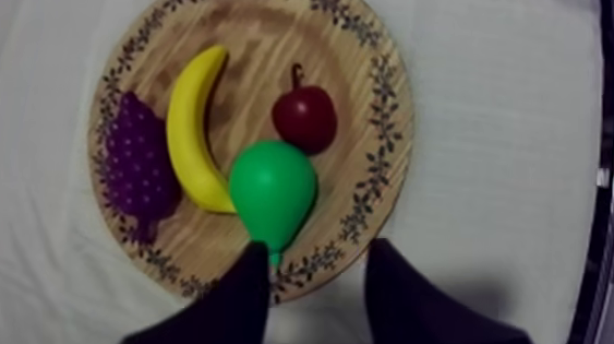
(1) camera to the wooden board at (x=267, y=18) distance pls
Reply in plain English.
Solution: The range from the camera to the wooden board at (x=267, y=18) is 0.381 m.
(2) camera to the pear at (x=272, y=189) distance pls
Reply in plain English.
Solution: The range from the camera to the pear at (x=272, y=189) is 0.309 m.
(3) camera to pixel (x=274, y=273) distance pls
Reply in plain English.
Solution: The range from the camera to pixel (x=274, y=273) is 0.353 m.
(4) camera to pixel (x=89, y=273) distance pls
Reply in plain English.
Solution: The range from the camera to pixel (x=89, y=273) is 0.412 m.
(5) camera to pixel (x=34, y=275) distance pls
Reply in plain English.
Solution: The range from the camera to pixel (x=34, y=275) is 0.433 m.
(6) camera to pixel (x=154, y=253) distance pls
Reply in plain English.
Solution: The range from the camera to pixel (x=154, y=253) is 0.383 m.
